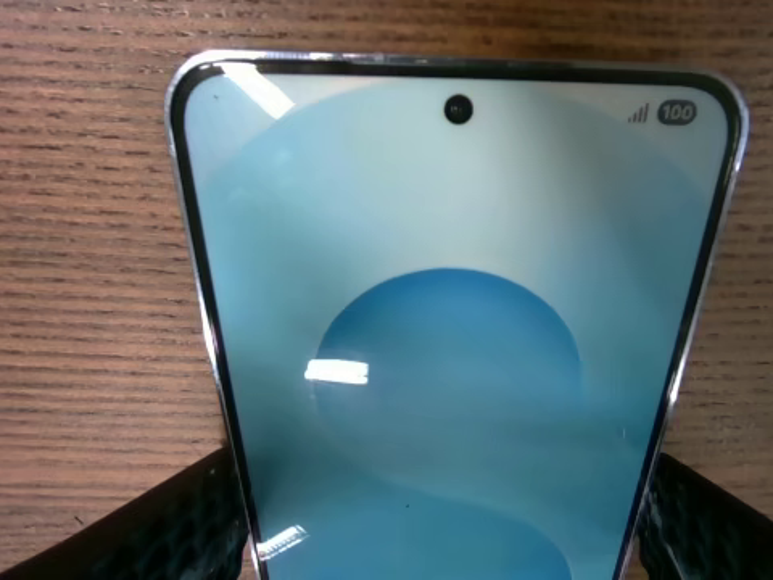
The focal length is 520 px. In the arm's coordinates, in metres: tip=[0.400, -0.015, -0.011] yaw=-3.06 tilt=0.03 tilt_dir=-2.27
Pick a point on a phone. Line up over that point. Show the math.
Phone: at (453, 211)
Where the gripper would land: (443, 476)
Offset right in the picture ~ 0.001 m
Offset up in the picture ~ 0.052 m
Picture right, in the arm's axes = (cos(yaw), sin(yaw)) = (cos(-3.06), sin(-3.06)) = (-0.997, -0.082)
Picture up, in the arm's axes = (-sin(yaw), cos(yaw)) = (0.082, -0.997)
Move = offset right * picture right + offset up * picture up = 0.001 * (-0.997, -0.082) + 0.052 * (0.082, -0.997) = (0.003, -0.052) m
New position = tip + move = (0.400, -0.015) + (0.003, -0.052) = (0.403, -0.067) m
Distance to move = sqrt(0.003**2 + (-0.052)**2) = 0.052 m
Lined up already (within 0.02 m)? 0.052 >= 0.02, so no
